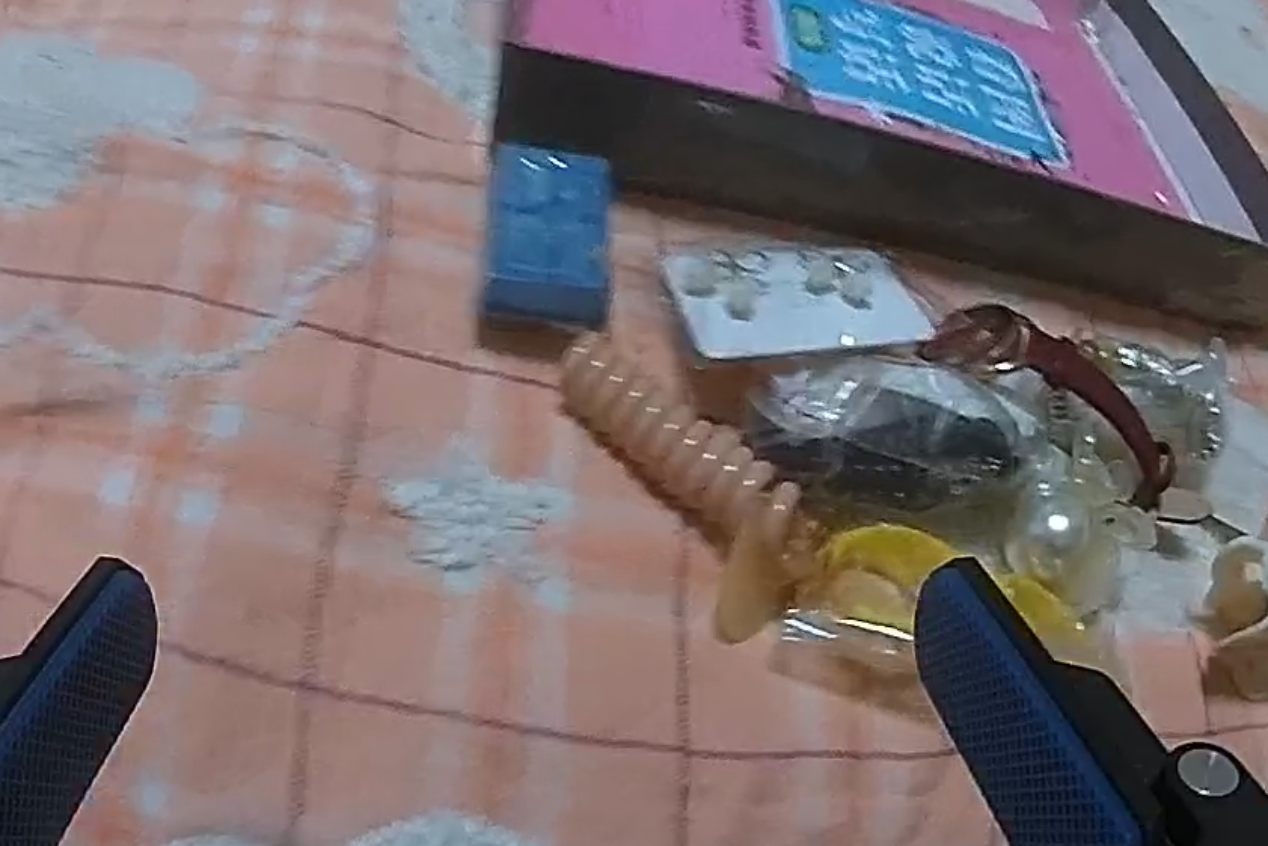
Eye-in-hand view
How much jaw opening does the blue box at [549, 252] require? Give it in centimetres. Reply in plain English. Side to side, the width of the blue box at [549, 252] is about 2.9 centimetres.
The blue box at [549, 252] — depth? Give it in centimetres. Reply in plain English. From the viewpoint of this photo, the blue box at [549, 252] is 21.8 centimetres away.
